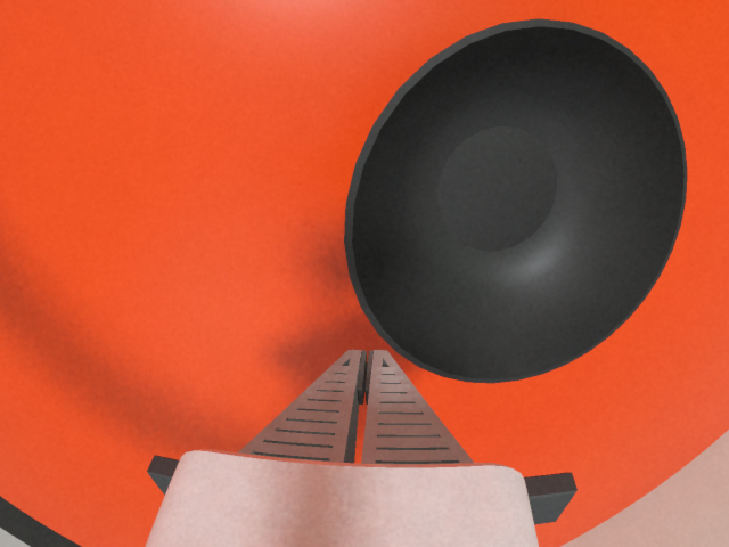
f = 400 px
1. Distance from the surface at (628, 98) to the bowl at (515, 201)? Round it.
8cm.
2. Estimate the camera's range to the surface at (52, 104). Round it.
15cm.
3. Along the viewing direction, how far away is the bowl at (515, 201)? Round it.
20cm.
